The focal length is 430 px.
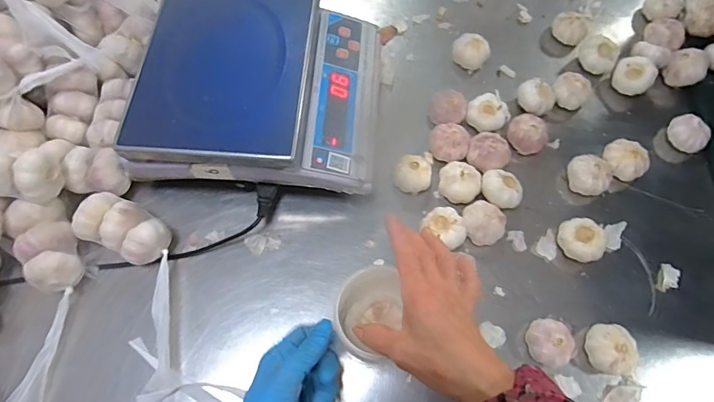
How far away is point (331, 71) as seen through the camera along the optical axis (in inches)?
24.03

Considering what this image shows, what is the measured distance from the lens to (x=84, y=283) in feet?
1.811

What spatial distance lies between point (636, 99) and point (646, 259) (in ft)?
0.941

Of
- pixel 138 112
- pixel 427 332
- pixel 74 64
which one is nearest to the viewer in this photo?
pixel 427 332

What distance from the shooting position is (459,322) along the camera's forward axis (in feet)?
1.157

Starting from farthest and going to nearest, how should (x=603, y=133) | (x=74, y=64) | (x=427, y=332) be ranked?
(x=603, y=133), (x=74, y=64), (x=427, y=332)

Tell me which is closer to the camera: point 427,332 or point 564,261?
point 427,332

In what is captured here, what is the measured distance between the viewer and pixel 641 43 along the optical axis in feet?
2.262

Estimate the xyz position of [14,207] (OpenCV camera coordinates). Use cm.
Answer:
(-40.5, 0.8, 53.0)

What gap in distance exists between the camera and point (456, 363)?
326 mm

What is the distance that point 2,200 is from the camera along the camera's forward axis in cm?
54.2

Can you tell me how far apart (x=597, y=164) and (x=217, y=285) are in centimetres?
53.7

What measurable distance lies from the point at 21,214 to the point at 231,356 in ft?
0.990

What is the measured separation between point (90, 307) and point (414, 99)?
525mm

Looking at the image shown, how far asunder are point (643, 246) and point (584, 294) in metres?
0.114

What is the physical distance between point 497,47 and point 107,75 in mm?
594

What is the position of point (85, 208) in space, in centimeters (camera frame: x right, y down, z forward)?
(-32.8, 0.9, 53.7)

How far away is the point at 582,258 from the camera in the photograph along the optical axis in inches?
21.48

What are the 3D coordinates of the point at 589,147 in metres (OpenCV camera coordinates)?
(0.356, -0.082, 0.654)

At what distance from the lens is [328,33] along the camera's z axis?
63.4 centimetres

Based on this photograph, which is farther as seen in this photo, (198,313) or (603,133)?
(603,133)

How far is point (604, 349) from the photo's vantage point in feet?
1.634
